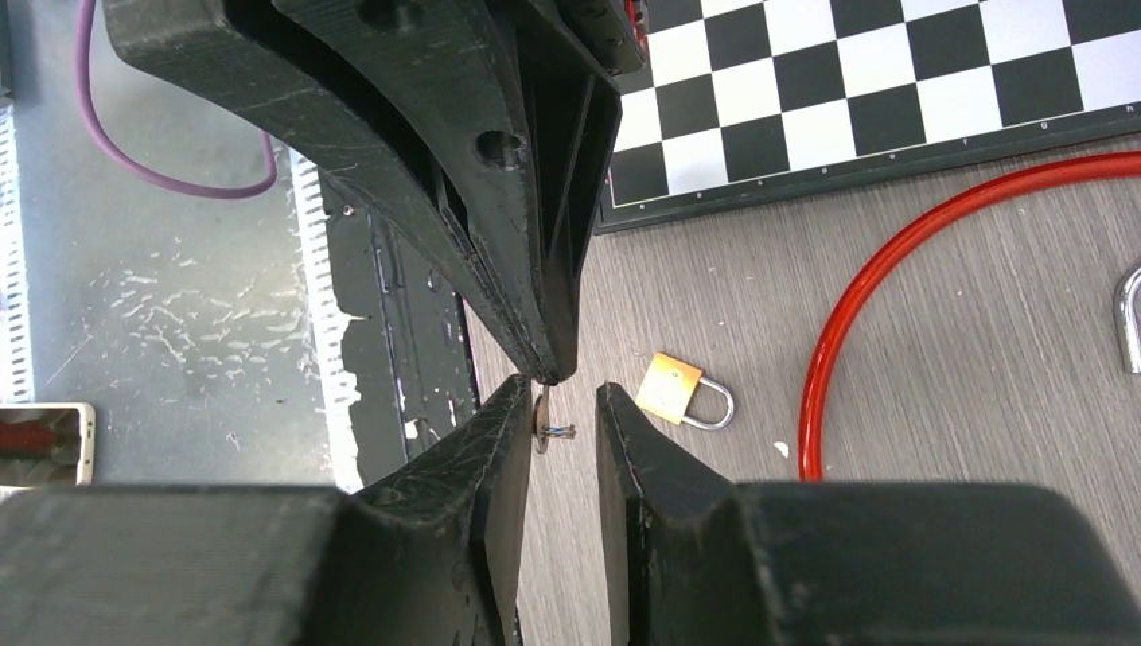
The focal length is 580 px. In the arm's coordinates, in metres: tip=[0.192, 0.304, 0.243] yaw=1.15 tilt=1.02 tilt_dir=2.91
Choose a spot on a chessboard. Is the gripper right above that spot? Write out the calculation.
Chessboard: pixel (798, 97)
Spot straight below the gripper: (674, 390)
Gap right in the image ≈ 0.076 m
Gap up in the image ≈ 0.170 m
Image right, in the arm's axes = (cos(yaw), sin(yaw)) = (cos(1.15), sin(1.15)) = (0.408, 0.913)
Image up, in the arm's axes = (-sin(yaw), cos(yaw)) = (-0.913, 0.408)
Move = gap right · image right + gap up · image up = 0.076 · (0.408, 0.913) + 0.170 · (-0.913, 0.408) = (-0.124, 0.139) m
Goal = tip + move = (0.192, 0.304) + (-0.124, 0.139) = (0.068, 0.443) m
Length of the move = √((-0.124)² + 0.139²) = 0.186 m
Lined up (within 0.02 m)? 0.186 ≥ 0.02, so no
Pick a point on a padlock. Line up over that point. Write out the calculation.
Padlock: pixel (672, 380)
Spot straight below the gripper: (674, 390)
Gap right in the image ≈ -0.002 m
Gap up in the image ≈ 0.006 m
Image right, in the arm's axes = (cos(yaw), sin(yaw)) = (cos(1.15), sin(1.15)) = (0.408, 0.913)
Image up, in the arm's axes = (-sin(yaw), cos(yaw)) = (-0.913, 0.408)
Move = gap right · image right + gap up · image up = -0.002 · (0.408, 0.913) + 0.006 · (-0.913, 0.408) = (-0.006, 0.001) m
Goal = tip + move = (0.192, 0.304) + (-0.006, 0.001) = (0.186, 0.305) m
Length of the move = √((-0.006)² + 0.001²) = 0.006 m
Lined up already (within 0.02 m)? 0.006 < 0.02, so yes
